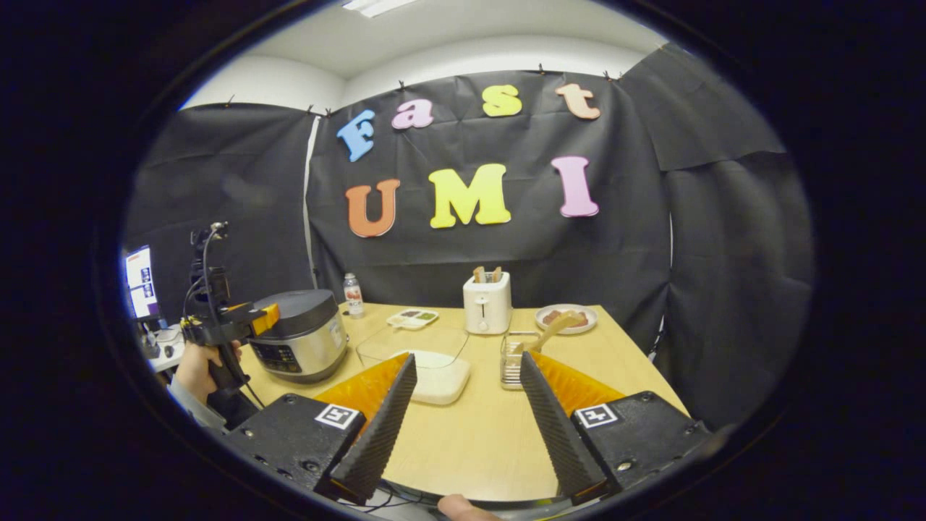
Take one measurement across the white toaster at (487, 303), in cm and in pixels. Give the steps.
Physical span ≈ 13.7 cm
Opposite edges: (463, 306), (510, 302)
Apparent span = √((510 − 463)² + (306 − 302)²) = 47 px
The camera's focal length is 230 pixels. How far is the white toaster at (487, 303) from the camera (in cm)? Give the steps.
Distance = focal length × physical span ÷ apparent span = 230 × 13.7 ÷ 47 = 67.0 cm
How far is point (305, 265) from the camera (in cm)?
104.5
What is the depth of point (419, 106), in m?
0.951
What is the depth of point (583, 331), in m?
0.587
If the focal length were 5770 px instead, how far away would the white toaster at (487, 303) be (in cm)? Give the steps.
Distance = focal length × physical span ÷ apparent span = 5770 × 13.7 ÷ 47 = 1681.9 cm
